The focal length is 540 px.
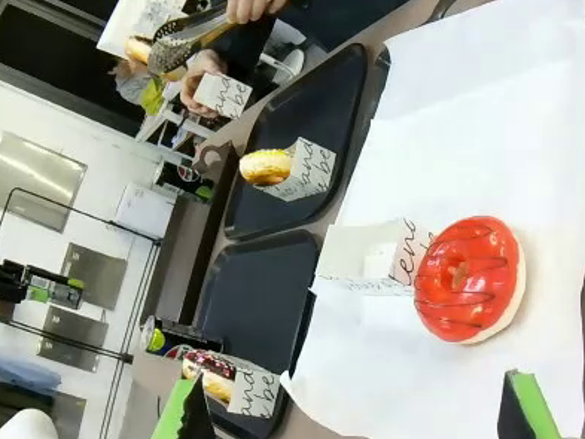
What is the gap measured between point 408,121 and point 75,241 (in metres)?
4.080

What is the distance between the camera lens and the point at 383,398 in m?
0.402

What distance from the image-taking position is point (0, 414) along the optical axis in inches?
146.93

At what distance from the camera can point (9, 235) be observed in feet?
12.696

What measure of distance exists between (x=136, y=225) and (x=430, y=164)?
4055 mm

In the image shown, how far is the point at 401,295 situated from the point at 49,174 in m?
4.173

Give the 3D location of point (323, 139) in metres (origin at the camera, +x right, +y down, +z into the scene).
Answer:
(0.041, -0.108, 0.717)

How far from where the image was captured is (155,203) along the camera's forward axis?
171.31 inches

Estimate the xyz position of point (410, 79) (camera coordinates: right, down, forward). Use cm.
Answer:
(12.4, -15.0, 55.2)

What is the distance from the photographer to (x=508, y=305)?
1.070 feet

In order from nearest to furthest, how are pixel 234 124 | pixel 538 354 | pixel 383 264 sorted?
pixel 538 354, pixel 383 264, pixel 234 124

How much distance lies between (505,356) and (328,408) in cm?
17.7

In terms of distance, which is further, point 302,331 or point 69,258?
point 69,258

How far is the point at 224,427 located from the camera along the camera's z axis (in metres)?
0.658

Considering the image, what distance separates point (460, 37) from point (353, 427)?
1.237ft

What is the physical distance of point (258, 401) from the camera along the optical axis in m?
0.566

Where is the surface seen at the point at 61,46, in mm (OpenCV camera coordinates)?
(-1919, -1415, 4020)

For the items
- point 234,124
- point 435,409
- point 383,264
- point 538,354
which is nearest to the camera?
point 538,354

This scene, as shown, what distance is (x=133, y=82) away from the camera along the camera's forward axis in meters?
3.637

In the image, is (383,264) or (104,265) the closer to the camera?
(383,264)

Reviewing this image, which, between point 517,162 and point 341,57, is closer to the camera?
point 517,162

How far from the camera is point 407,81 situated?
554 millimetres

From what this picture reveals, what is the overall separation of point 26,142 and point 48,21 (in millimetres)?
1010
